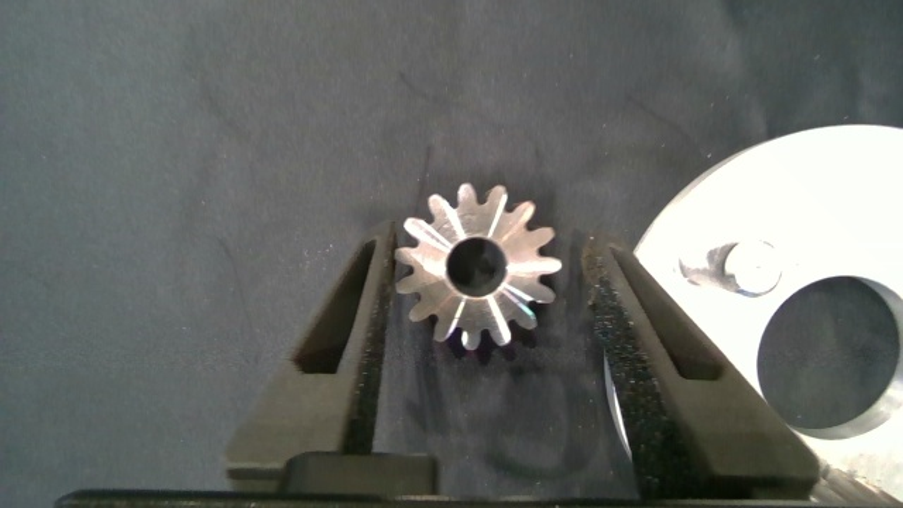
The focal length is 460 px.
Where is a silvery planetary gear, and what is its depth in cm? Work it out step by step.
Location: (477, 282)
Edges: (414, 269), (559, 262)
Span in the image = sqrt((559 - 414)^2 + (269 - 262)^2) = 145 px
Physical span: about 3.8 cm
Depth = focal length * physical span / span in the image = 460 * 3.8 / 145 = 12.1 cm
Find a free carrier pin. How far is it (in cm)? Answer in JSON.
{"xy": [747, 265], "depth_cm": 10.9}
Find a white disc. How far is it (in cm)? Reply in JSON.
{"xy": [834, 184], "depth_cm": 13.3}
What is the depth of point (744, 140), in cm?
13.9
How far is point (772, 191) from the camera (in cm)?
13.3
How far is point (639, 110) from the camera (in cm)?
13.8
